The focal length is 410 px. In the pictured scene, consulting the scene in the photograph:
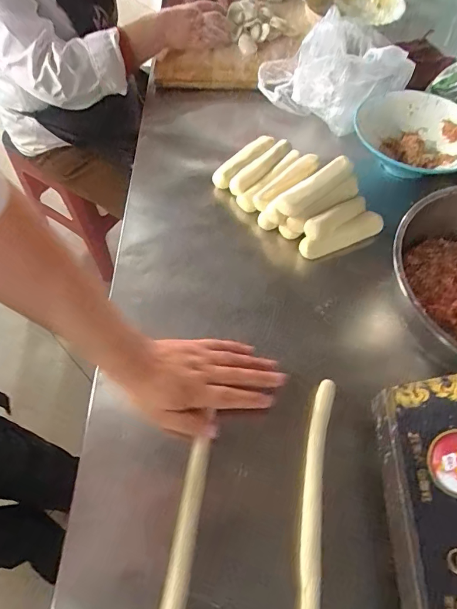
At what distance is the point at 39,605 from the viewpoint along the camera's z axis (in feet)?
3.567

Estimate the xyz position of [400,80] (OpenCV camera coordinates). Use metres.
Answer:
(0.286, -0.373, 0.665)

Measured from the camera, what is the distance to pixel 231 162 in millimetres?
612

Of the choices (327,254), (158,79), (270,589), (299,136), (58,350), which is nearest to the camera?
(270,589)

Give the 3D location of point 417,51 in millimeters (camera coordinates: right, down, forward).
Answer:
(389, -521, 823)

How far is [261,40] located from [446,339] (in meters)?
0.686

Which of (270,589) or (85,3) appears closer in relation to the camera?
(270,589)

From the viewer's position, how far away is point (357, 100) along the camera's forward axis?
2.131ft

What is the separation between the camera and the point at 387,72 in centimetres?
64.2

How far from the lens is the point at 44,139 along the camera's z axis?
39.84 inches

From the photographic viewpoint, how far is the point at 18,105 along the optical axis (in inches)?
38.06

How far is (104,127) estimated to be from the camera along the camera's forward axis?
1031 mm

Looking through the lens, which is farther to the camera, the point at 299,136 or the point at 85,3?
the point at 85,3

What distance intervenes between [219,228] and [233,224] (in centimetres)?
2.4

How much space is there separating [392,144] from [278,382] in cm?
47.1

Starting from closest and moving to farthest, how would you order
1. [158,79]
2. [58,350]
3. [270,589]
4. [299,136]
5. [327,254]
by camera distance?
[270,589], [327,254], [299,136], [158,79], [58,350]

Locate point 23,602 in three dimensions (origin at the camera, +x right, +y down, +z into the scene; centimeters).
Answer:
(-53.6, 77.8, 108.2)

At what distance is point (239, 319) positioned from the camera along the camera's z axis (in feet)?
1.807

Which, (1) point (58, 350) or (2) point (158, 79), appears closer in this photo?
(2) point (158, 79)

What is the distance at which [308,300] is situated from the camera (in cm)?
56.1

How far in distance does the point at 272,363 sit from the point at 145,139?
47.8 centimetres

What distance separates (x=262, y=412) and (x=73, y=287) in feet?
0.806

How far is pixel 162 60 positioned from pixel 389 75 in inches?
17.12
